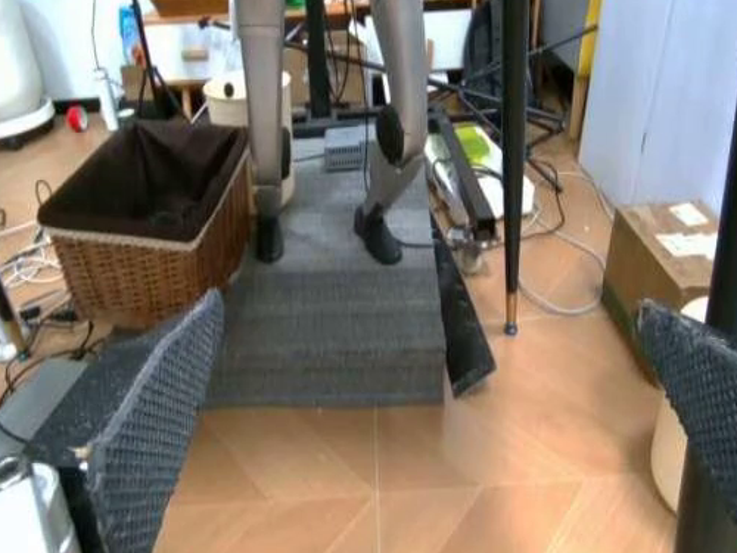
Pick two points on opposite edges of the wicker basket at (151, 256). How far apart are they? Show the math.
Actual size ≈ 46.0 cm
Edge pixels: (69, 288), (249, 218)
Size in the image = sqrt((249 - 69)^2 + (288 - 218)^2) = 193 px
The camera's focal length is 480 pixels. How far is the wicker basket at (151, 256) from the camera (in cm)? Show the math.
Depth = focal length * actual size / size in the image = 480 * 46.0 / 193 = 114.4 cm
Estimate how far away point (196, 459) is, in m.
1.01
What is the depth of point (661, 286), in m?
1.09
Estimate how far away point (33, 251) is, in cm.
171.4
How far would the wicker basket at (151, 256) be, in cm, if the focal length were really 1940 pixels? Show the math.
Depth = focal length * actual size / size in the image = 1940 * 46.0 / 193 = 462.4 cm
